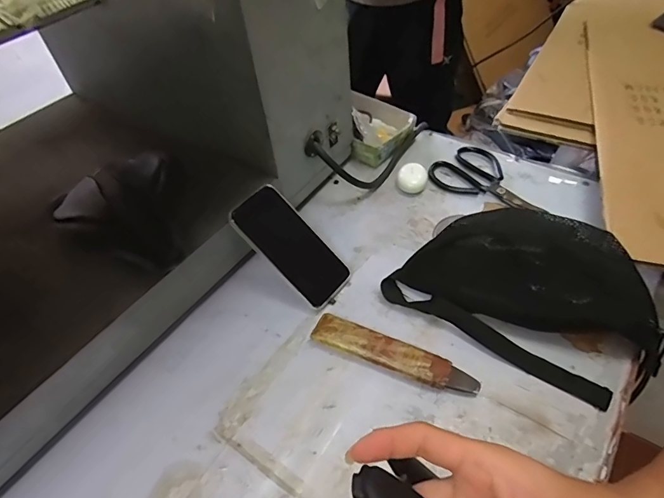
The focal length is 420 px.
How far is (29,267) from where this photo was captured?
51.1cm

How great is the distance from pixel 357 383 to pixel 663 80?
2.288 feet

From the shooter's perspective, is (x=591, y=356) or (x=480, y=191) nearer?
(x=591, y=356)

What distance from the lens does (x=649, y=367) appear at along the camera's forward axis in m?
0.454

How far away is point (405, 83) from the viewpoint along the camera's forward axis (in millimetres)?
1112

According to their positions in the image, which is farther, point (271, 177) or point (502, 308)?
point (271, 177)

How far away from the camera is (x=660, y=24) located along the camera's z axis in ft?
2.647

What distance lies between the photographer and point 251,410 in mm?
459

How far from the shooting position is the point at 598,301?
44.7cm

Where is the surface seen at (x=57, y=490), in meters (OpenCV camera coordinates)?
(-0.274, 0.241, 0.424)

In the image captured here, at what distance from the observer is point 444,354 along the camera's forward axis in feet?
1.573

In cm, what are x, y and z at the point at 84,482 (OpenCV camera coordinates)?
(-24.9, 23.4, 42.5)

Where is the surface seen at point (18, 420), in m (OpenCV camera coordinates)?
(-0.314, 0.172, 0.425)

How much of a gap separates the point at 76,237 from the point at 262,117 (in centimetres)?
26.5

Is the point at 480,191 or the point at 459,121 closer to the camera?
the point at 480,191

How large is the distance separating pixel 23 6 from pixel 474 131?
1907mm

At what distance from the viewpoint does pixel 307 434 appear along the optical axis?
1.433 feet

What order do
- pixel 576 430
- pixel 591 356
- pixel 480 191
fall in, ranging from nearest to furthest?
pixel 576 430 → pixel 591 356 → pixel 480 191

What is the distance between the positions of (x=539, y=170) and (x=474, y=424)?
415 millimetres

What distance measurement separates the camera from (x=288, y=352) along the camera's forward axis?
506 mm

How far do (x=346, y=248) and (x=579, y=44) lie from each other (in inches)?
26.83

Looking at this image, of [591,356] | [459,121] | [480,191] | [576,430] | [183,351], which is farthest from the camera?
[459,121]

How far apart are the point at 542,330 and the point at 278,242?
0.323 metres
